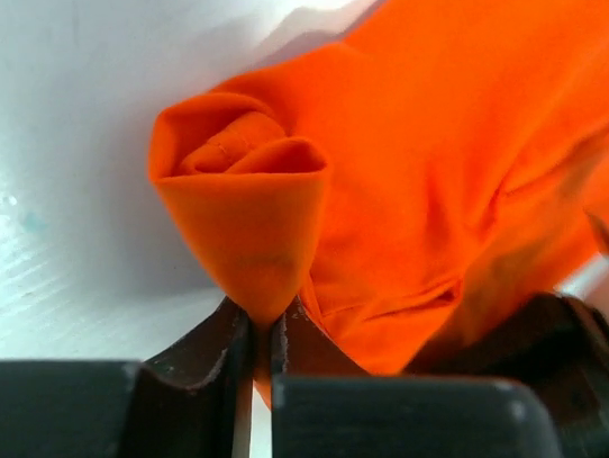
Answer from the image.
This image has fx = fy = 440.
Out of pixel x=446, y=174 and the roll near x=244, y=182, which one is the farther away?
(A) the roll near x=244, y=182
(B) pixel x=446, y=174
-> B
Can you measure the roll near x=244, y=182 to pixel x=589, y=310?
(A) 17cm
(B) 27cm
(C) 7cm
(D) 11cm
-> A
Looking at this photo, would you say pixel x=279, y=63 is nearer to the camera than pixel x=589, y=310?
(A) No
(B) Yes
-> B
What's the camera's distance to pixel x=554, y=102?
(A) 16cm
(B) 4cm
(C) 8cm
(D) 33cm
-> A
